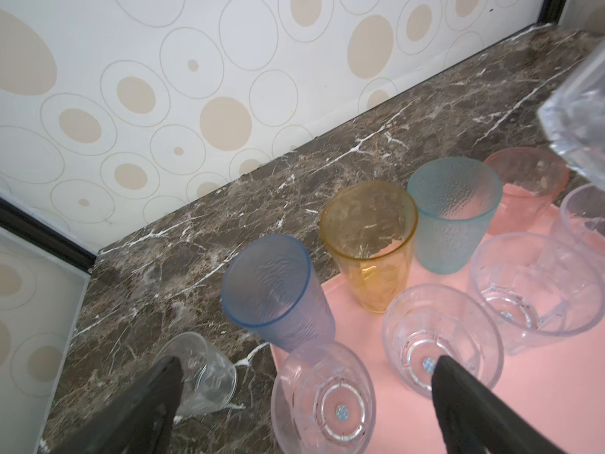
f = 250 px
the point at (281, 428) depth (from camera) ... 20 centimeters
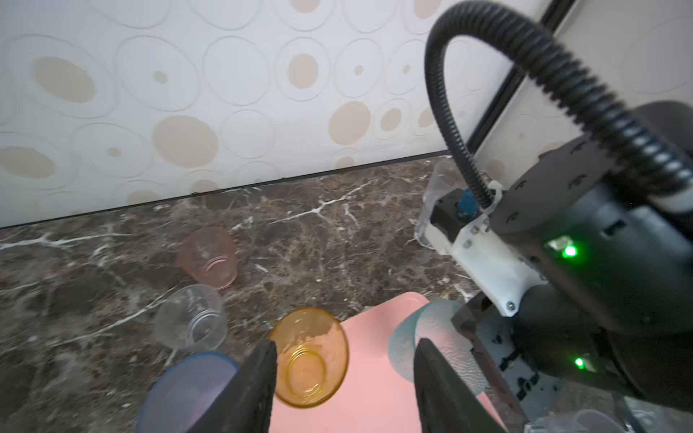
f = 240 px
the point at (379, 276) depth (from camera) ... 45 centimeters
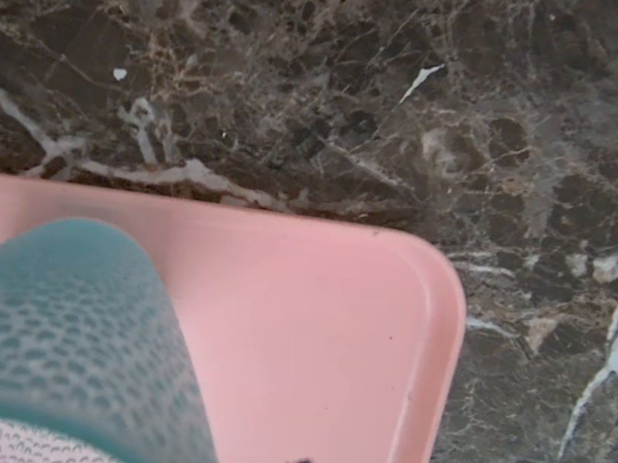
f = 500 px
the point at (152, 31) depth (from camera) ... 15 centimeters
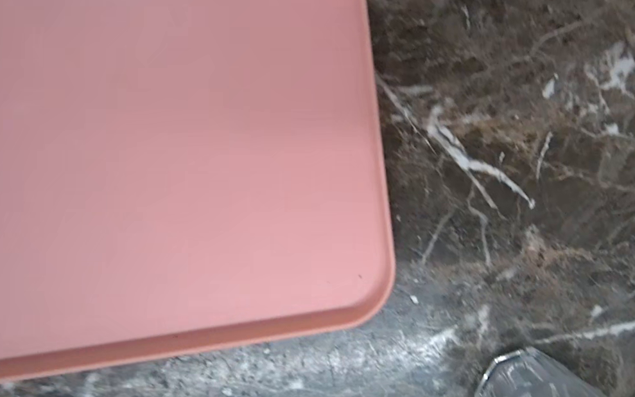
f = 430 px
the point at (395, 111) depth (from camera) ... 26 centimeters
